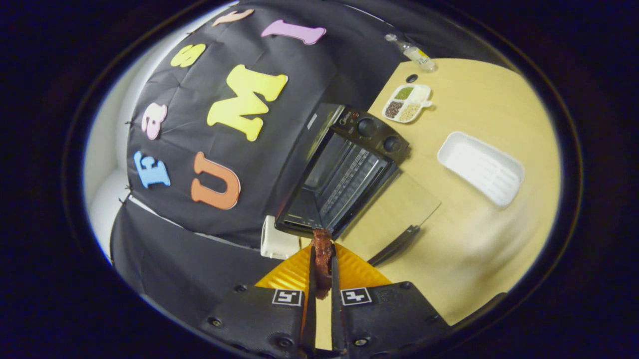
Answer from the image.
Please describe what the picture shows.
A fisheye view shows a gripper holding a reddish-brown item in front of a black toaster oven on a light wooden table, with white containers, a clear bottle, and colourful letters on a black cloth backdrop.
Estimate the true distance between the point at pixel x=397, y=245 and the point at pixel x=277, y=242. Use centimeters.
50.1 cm
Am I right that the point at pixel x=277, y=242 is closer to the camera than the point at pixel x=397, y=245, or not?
no
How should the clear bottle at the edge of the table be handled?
Keep it upright and grip gently.
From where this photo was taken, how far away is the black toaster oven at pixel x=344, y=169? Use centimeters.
48.5 cm
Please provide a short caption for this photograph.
Gripper holding a brown item near a toaster oven
